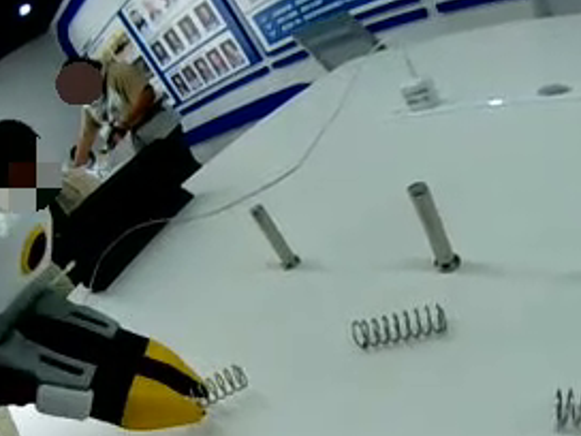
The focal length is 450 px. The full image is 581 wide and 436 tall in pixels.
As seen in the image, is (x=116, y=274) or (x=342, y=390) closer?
(x=342, y=390)

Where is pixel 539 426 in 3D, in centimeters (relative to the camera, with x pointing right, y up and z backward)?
(10.2, -7.9, -14.7)

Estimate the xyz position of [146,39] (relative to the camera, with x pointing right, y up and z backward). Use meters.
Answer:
(-1.201, 1.575, -3.481)

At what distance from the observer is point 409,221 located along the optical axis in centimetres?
33.4

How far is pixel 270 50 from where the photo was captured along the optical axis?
2898 millimetres

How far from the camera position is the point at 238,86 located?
3.28 meters

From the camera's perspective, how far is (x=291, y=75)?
9.630 feet

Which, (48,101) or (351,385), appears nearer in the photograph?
(351,385)

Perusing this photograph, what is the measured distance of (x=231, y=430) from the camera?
0.24 m

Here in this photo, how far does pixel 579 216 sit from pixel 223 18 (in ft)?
10.20

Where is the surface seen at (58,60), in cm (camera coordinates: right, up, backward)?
(-249.2, 189.0, -428.5)

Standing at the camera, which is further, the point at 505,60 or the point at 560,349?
the point at 505,60

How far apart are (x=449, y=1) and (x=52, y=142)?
3834 mm

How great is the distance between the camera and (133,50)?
365.1 centimetres

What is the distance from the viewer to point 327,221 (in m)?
0.40

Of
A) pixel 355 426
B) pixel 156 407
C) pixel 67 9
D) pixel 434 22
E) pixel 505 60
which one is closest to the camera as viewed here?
pixel 355 426

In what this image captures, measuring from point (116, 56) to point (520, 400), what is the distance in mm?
4393

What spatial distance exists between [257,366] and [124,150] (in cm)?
233.9

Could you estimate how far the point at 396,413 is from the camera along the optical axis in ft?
0.63

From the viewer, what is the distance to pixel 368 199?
0.40m

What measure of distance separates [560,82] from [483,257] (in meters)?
0.34

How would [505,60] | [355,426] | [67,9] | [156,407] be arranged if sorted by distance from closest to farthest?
[355,426] → [156,407] → [505,60] → [67,9]

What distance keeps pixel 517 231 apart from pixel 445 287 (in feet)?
0.21
